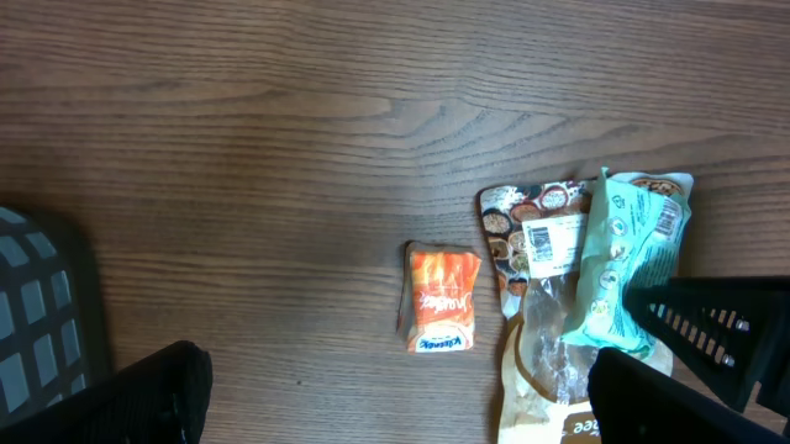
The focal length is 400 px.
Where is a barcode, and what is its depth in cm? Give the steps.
Position in the image: (538, 233)
Edge pixels: (537, 228), (544, 261)
Apparent size = sqrt((544 - 537)^2 + (261 - 228)^2) = 34 px
Physical size: about 2.3 cm
Depth = focal length * physical size / apparent size = 400 * 2.3 / 34 = 27.1 cm
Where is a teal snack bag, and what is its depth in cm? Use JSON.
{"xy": [640, 211], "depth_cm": 26.3}
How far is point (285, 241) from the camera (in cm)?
29.4
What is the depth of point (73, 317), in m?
0.245
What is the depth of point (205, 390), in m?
0.101
